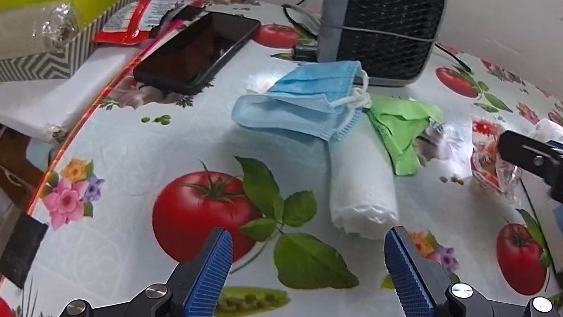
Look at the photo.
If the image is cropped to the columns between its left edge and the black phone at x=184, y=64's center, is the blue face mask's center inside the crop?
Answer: no
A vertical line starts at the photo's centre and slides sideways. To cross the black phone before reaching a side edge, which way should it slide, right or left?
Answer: left
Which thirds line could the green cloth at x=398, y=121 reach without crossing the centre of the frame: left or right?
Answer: right
